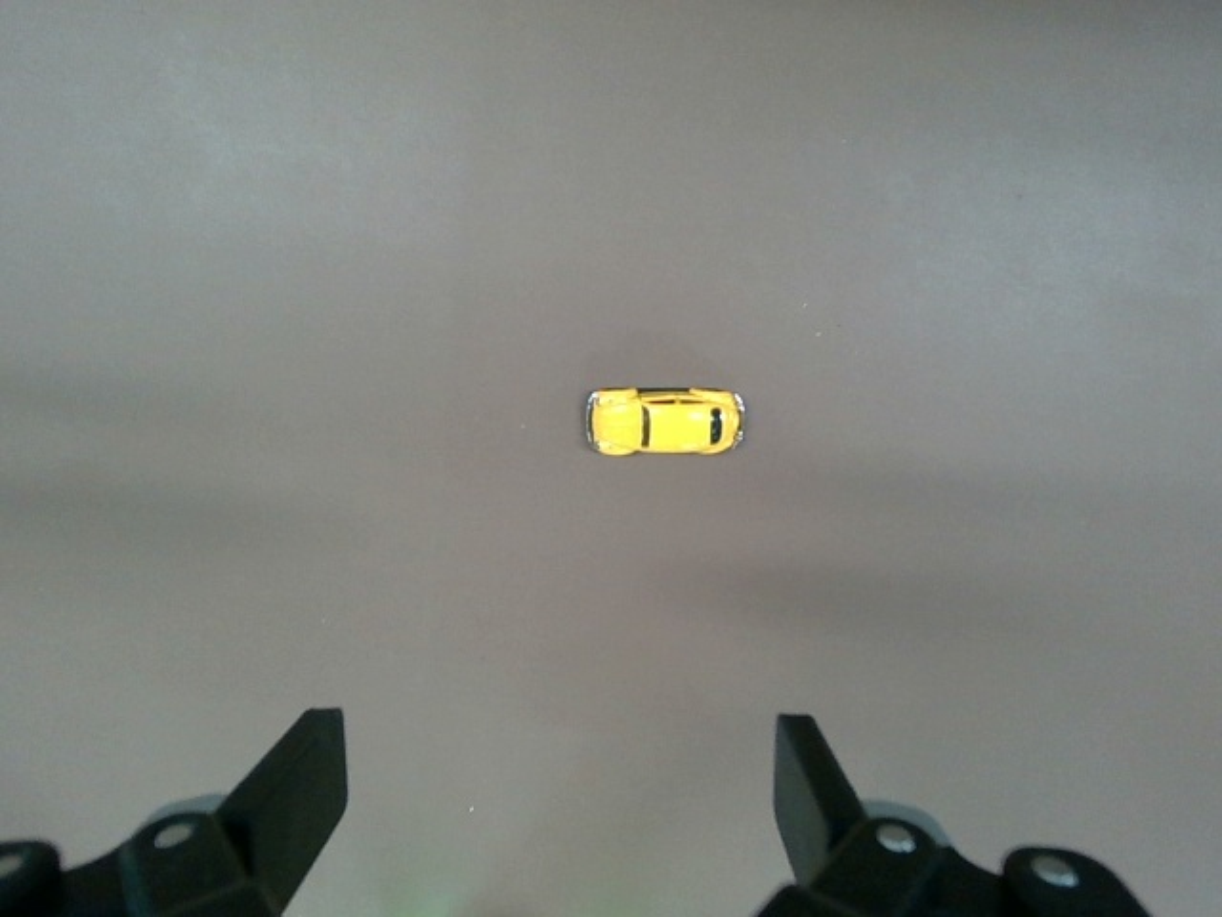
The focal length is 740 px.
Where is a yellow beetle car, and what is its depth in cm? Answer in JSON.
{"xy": [690, 421], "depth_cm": 51.1}
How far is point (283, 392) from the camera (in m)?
0.539
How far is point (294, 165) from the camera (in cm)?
50.3
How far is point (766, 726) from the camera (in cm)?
60.9
